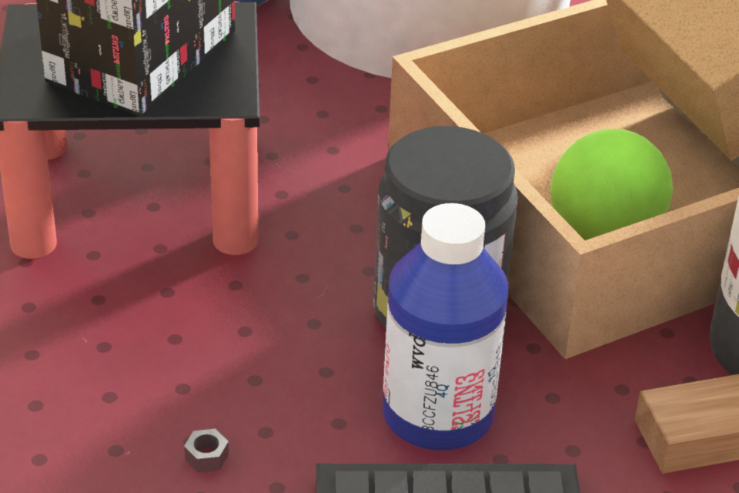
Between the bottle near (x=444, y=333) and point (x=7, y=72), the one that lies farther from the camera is point (x=7, y=72).
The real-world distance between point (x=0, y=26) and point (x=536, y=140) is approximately 0.37 m.
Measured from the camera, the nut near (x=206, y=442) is 0.88 m away.
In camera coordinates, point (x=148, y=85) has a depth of 0.93 m.
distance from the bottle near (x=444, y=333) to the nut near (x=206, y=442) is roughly 0.14 m
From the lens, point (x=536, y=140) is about 1.09 m away.
